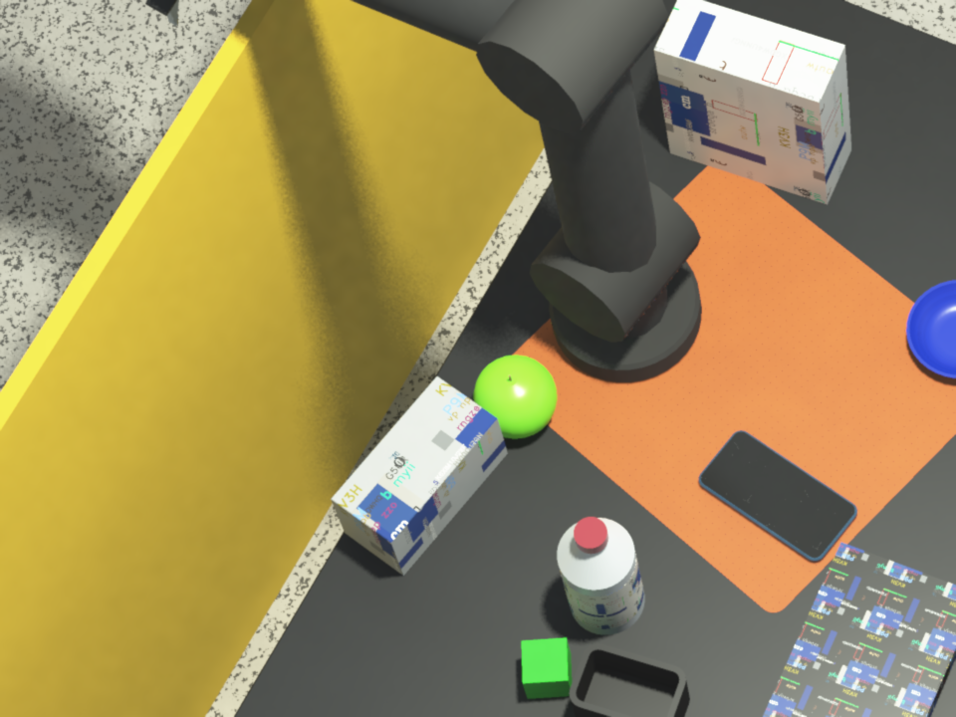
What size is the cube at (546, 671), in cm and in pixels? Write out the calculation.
True size ≈ 5.2 cm
Endpoints: (545, 640), (548, 696)
Size in pixels = √((548 - 545)² + (696 - 640)²) = 56 px
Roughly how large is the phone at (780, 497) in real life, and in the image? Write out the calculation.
True size ≈ 14.0 cm
Endpoints: (717, 454), (838, 537)
Size in pixels = √((838 - 717)² + (537 - 454)²) = 147 px
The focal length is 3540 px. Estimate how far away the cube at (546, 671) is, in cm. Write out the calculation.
Distance from the camera = focal length · true size / size in pixels = 3540 · 5.2 / 56 = 328.7 cm
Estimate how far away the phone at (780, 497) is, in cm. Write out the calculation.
Distance from the camera = focal length · true size / size in pixels = 3540 · 14.0 / 147 = 337.1 cm
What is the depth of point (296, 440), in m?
3.821
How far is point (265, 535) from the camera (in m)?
3.852
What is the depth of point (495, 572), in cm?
327.4
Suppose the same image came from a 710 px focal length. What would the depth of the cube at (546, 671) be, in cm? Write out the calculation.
Distance from the camera = focal length · true size / size in pixels = 710 · 5.2 / 56 = 65.9 cm
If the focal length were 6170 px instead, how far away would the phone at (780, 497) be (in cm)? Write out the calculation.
Distance from the camera = focal length · true size / size in pixels = 6170 · 14.0 / 147 = 587.6 cm
